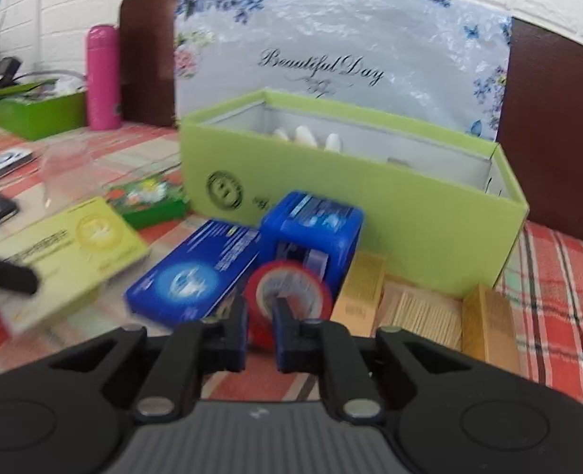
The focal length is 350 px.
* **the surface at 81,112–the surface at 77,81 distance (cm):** 11
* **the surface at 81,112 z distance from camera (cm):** 54
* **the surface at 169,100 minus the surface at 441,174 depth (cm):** 19
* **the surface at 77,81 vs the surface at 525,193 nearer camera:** surface at 525,193
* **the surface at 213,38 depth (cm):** 46
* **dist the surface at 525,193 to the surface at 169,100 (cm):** 56
